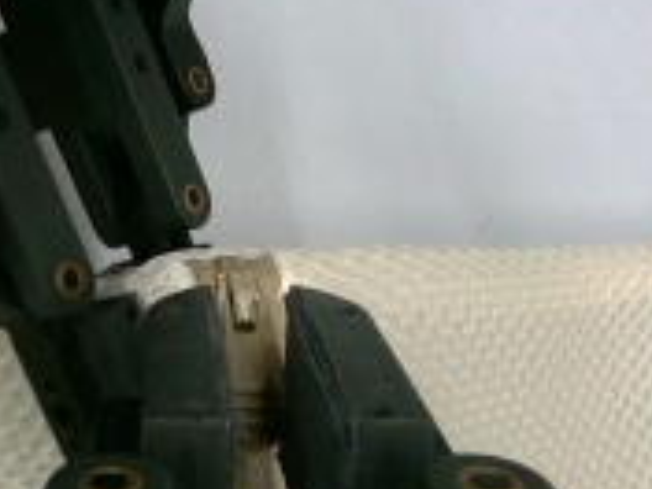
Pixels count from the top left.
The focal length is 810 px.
What's the depth to the spot at (279, 368), in centimetres? Leave out the unit.
Answer: 9.6
The spot at (294, 442) is how far from the camera, in centimetres? Leave out the unit.
Answer: 8.9
What's the range from the camera to the spot at (568, 424), in centimetres? Leave out the unit.
Answer: 19.3
